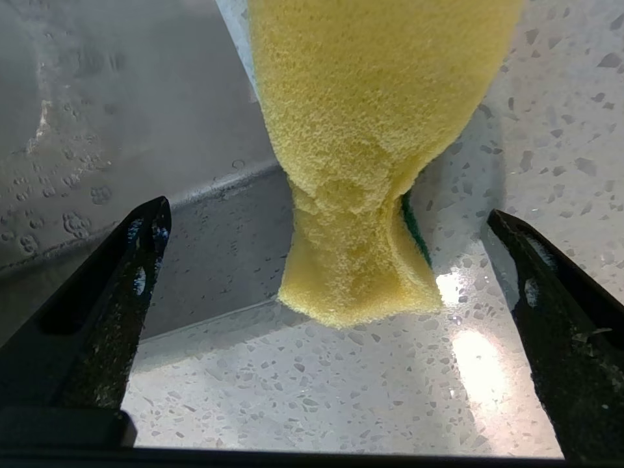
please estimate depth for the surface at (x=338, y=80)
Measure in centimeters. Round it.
roughly 9 cm
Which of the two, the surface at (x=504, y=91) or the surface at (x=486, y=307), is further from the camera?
the surface at (x=486, y=307)
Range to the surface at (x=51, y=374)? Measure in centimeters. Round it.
roughly 6 cm
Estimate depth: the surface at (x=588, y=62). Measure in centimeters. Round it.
roughly 12 cm
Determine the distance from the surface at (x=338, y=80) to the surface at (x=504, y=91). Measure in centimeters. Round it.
roughly 6 cm
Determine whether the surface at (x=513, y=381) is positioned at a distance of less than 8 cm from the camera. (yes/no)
no
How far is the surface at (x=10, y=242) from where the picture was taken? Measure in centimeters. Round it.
roughly 41 cm
